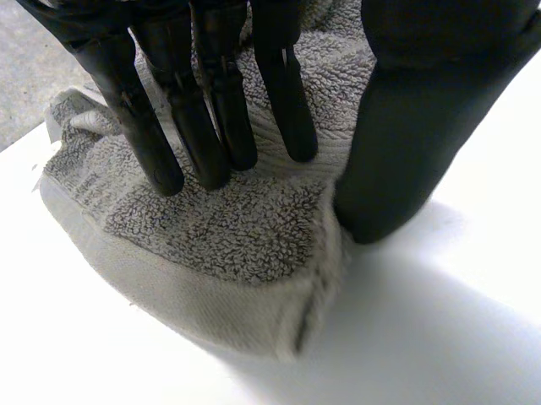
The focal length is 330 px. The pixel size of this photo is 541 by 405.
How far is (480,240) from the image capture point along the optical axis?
0.133 metres

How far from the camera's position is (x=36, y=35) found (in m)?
0.538

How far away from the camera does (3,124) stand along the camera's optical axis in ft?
1.789

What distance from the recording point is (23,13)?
521mm

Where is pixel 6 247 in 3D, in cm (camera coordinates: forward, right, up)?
(26.3, -21.2, -3.4)

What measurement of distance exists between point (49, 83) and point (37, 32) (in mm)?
78

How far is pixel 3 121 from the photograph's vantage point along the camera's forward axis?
0.544 meters

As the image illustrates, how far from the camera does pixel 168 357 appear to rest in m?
0.155

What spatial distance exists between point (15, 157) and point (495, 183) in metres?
0.582

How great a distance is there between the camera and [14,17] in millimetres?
517

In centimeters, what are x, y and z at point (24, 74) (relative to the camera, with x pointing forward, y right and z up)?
(54.3, -40.7, 21.6)

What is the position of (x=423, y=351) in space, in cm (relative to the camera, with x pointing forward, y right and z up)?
(11.7, 5.4, -5.2)

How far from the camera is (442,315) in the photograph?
12.2cm

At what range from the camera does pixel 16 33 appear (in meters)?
0.523
